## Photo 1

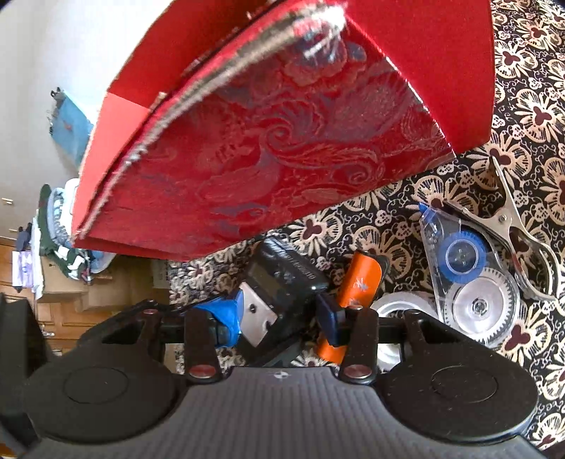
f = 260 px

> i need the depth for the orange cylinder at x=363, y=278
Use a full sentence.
Seen from the camera, the orange cylinder at x=363, y=278 lies at a depth of 14.1 cm.
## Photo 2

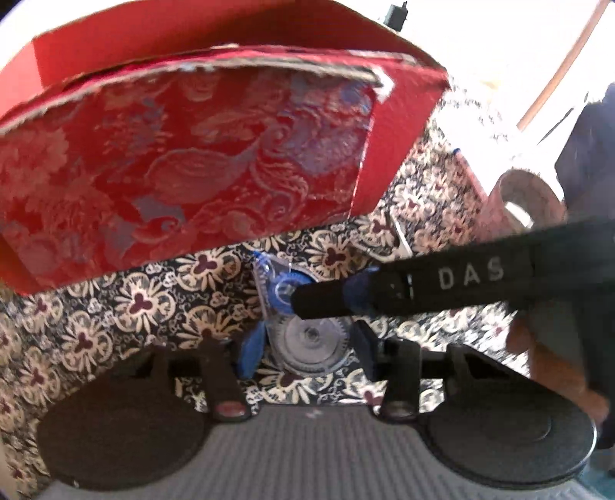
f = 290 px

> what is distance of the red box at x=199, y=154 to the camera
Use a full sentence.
The range from the camera to the red box at x=199, y=154 is 11.0 cm.
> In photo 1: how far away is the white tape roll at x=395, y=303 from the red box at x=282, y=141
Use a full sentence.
The distance of the red box at x=282, y=141 from the white tape roll at x=395, y=303 is about 9.7 cm.
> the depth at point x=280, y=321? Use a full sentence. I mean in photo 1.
From where the picture was taken, point x=280, y=321 is about 16.2 cm away.
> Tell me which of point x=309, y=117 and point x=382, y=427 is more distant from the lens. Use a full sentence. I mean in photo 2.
Checking point x=309, y=117 against point x=382, y=427, the farther from the camera turns out to be point x=309, y=117.
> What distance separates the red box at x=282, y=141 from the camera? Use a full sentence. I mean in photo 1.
Measured from the camera, the red box at x=282, y=141 is 9.9 cm away.
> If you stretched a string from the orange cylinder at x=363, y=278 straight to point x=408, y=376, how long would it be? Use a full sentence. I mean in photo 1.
As the crow flies, the orange cylinder at x=363, y=278 to point x=408, y=376 is 9.2 cm.
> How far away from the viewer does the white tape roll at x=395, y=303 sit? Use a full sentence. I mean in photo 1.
The z-distance from the camera to the white tape roll at x=395, y=303 is 12.5 cm.
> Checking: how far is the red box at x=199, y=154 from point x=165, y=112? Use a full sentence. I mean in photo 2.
Going straight from the red box at x=199, y=154 to point x=165, y=112 covers 2.8 cm.
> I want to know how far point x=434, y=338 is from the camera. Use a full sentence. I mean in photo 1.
The range from the camera to point x=434, y=338 is 6.9 cm.
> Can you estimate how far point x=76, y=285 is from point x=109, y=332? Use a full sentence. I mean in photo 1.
Measured point to point, point x=109, y=332 and point x=76, y=285 are 111.7 cm apart.
